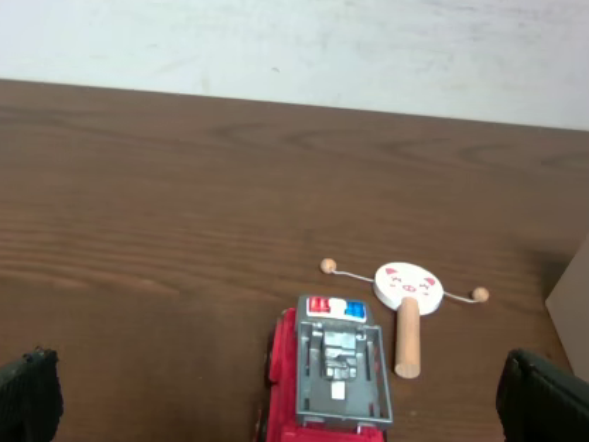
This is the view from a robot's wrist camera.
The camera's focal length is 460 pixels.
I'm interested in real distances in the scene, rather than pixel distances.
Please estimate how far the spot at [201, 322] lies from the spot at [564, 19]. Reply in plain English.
Taking depth into account, the spot at [201, 322] and the spot at [564, 19] are 55.5 cm apart.
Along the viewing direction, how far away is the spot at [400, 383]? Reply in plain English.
The z-distance from the camera to the spot at [400, 383] is 28.8 cm.
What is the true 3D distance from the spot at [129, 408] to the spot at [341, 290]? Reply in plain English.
Straight-line distance, the spot at [129, 408] to the spot at [341, 290]: 16.7 cm.
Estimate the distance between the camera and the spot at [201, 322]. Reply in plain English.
The distance between the lens and the spot at [201, 322] is 30.5 cm.
